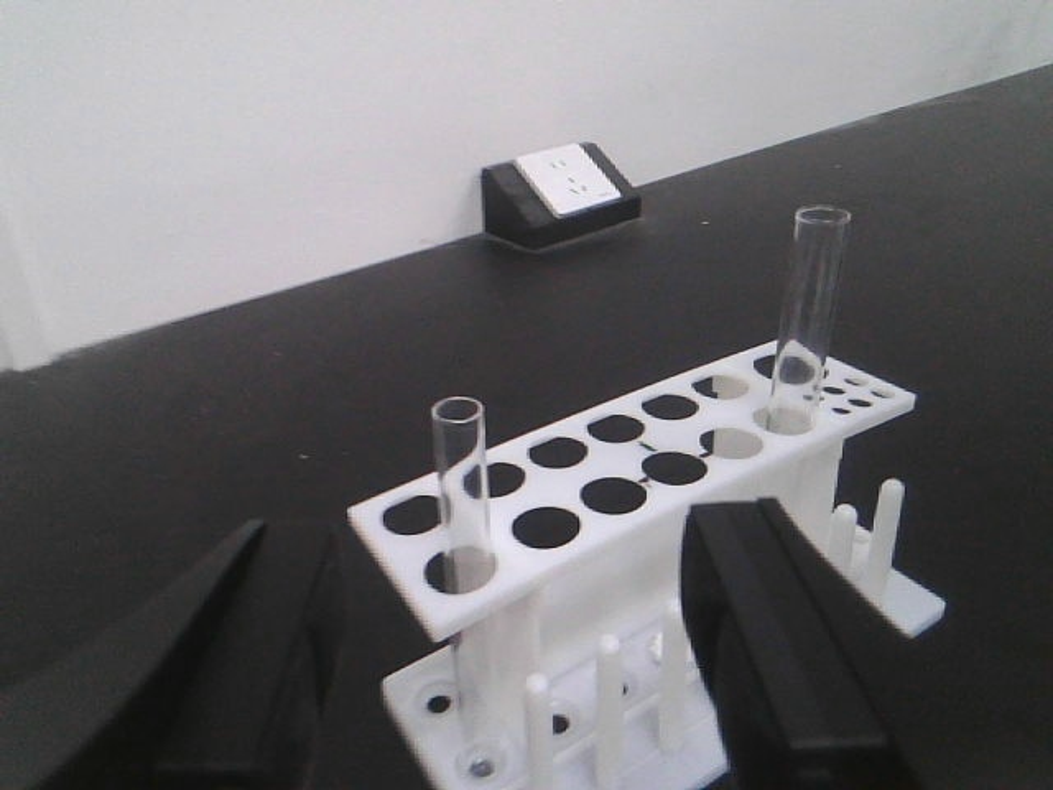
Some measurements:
depth order the black tabletop at pixel 247,410 vs the socket block at pixel 560,188 - farther:
the socket block
camera depth of the black housing at pixel 542,226:
78.6 centimeters
the white test-tube rack at pixel 576,570 distance from lens:
26.3 centimeters
